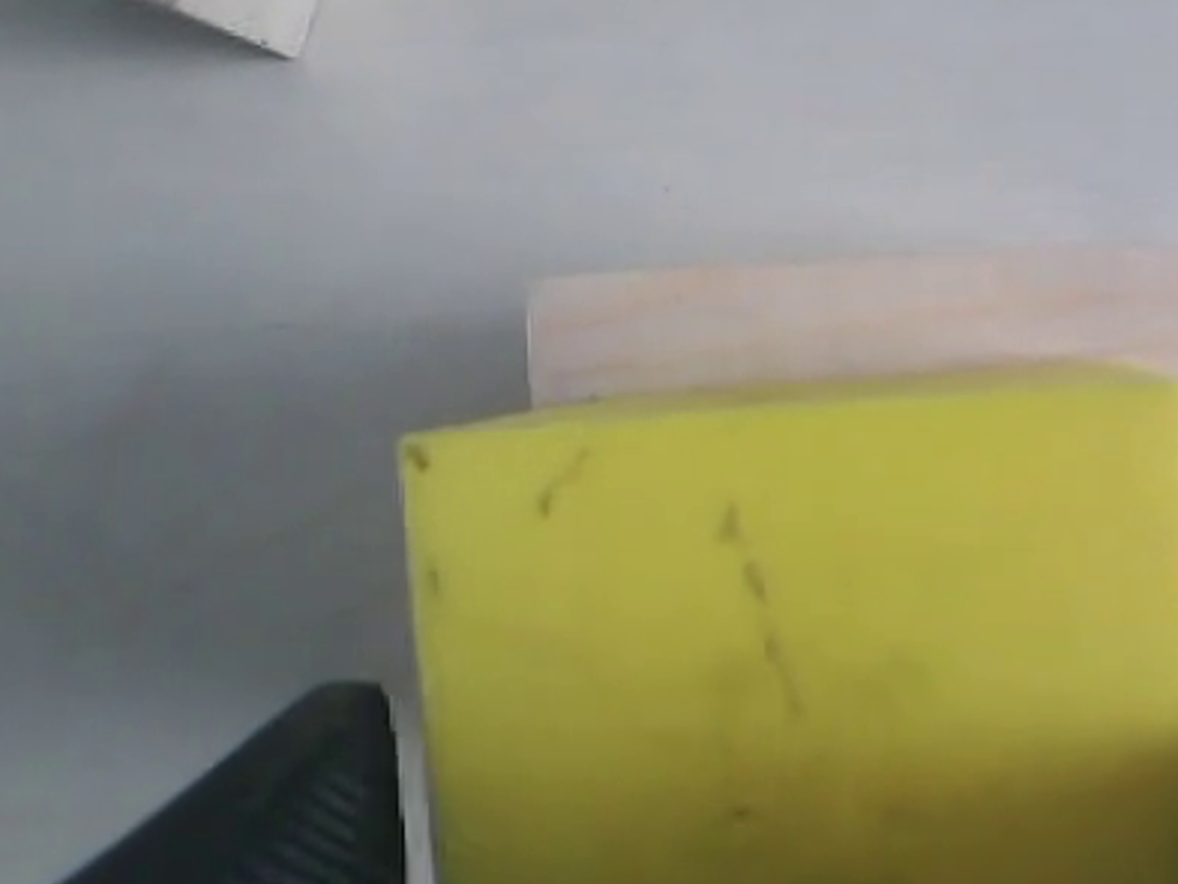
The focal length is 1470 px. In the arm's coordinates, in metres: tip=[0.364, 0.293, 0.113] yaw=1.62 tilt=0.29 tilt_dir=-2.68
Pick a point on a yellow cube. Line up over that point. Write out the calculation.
Yellow cube: at (819, 687)
Going straight down, the gripper lands at: (803, 788)
Offset right in the picture ≈ 0.002 m
Offset up in the picture ≈ 0.012 m
Picture right, in the arm's axes = (cos(yaw), sin(yaw)) = (cos(1.62), sin(1.62)) = (-0.049, 0.999)
Picture up, in the arm's axes = (-sin(yaw), cos(yaw)) = (-0.999, -0.049)
Move = offset right × picture right + offset up × picture up = 0.002 × (-0.049, 0.999) + 0.012 × (-0.999, -0.049) = (-0.012, 0.001) m
Target = tip + move = (0.364, 0.293) + (-0.012, 0.001) = (0.352, 0.294) m
Distance to move = √((-0.012)² + 0.001²) = 0.012 m
Lined up to begin with (within 0.02 m)? 0.012 < 0.02, so yes
